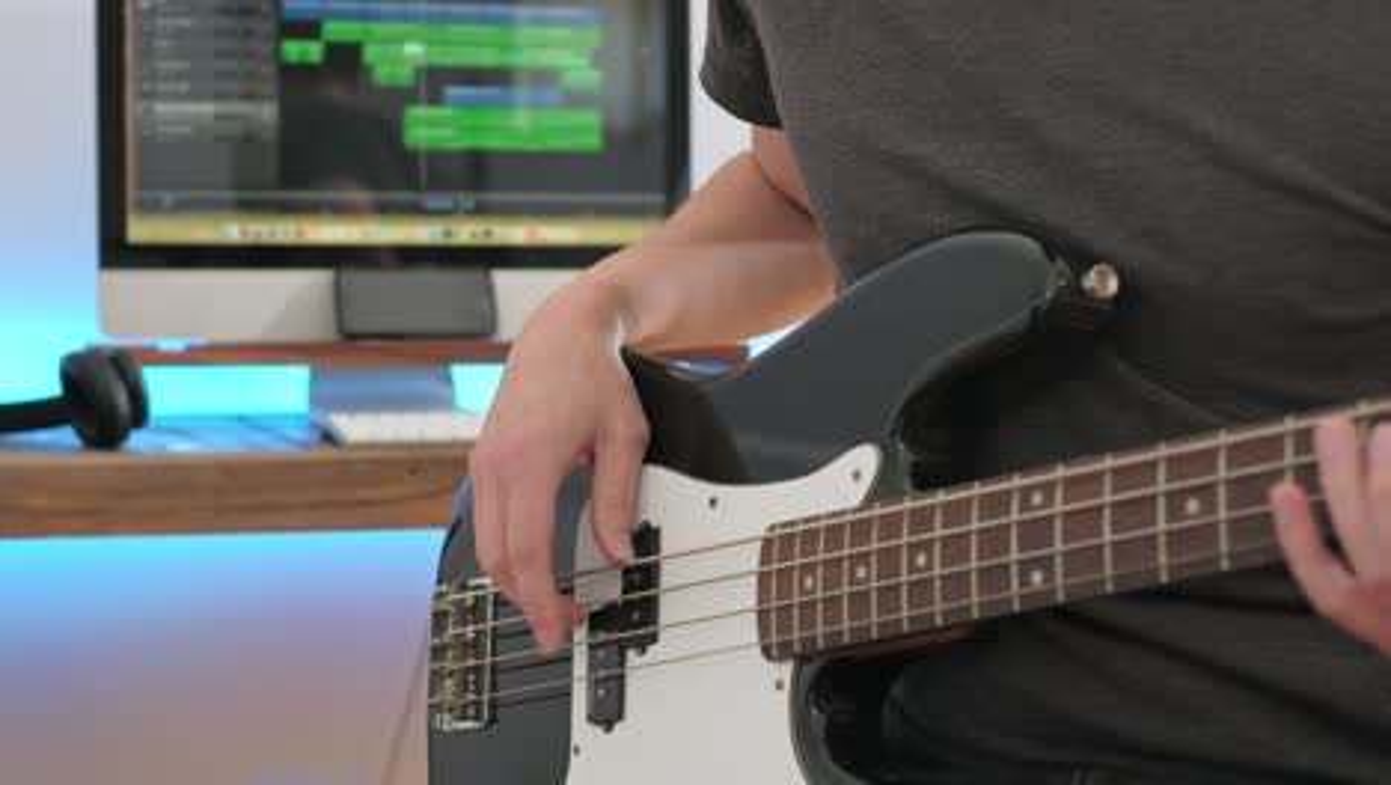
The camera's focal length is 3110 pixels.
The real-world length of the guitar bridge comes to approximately 0.09m.
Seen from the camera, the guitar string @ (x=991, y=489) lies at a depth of 1.52m.
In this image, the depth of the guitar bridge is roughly 1.93m.
